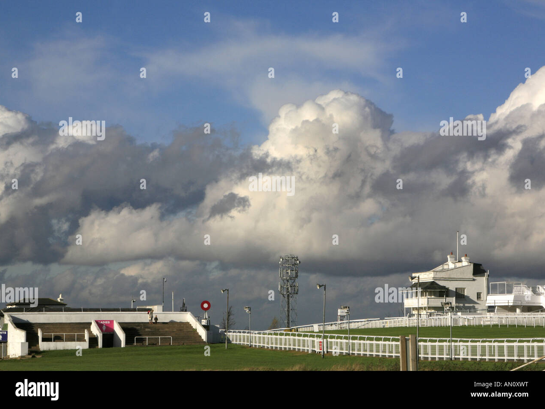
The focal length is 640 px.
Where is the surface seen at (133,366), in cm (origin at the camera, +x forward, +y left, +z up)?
(3184, 689, -804)

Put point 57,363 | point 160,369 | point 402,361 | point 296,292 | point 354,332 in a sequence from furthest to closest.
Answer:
point 296,292, point 354,332, point 57,363, point 160,369, point 402,361

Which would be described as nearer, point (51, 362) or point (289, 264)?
point (51, 362)

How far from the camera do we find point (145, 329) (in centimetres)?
5577

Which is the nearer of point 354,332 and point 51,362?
point 51,362

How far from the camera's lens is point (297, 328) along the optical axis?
2537 inches

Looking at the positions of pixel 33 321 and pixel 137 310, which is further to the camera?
pixel 137 310

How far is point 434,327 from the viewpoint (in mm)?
58327

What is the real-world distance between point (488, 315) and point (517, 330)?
13.5m

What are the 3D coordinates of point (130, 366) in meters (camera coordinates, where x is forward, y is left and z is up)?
(32.40, 7.16, -8.16)

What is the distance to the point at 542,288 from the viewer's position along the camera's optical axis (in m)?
77.4

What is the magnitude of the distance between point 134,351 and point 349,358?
18.2 meters

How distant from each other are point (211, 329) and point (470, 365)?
31561 mm

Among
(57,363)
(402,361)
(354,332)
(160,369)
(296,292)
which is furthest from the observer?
(296,292)

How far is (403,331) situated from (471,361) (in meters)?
22.8

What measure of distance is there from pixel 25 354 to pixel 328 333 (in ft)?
78.2

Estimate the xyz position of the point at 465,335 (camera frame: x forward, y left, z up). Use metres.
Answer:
(45.89, -13.77, -9.36)

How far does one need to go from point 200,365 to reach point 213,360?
15.2 ft

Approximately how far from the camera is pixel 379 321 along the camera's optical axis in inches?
2547

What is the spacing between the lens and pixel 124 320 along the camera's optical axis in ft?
190

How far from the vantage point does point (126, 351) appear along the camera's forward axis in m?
47.0

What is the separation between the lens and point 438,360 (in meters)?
32.2

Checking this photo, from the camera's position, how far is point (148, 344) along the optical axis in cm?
5224
